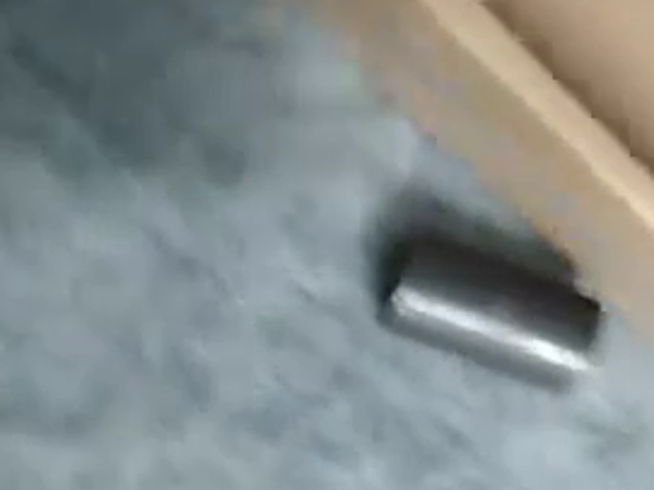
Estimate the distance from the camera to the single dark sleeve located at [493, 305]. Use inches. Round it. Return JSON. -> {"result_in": 7}
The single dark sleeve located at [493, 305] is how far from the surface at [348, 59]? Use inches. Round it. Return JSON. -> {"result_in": 2}
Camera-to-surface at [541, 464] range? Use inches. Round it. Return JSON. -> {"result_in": 7}
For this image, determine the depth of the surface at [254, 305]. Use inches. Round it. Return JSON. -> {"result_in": 7}
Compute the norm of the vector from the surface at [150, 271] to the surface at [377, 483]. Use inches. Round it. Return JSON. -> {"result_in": 2}
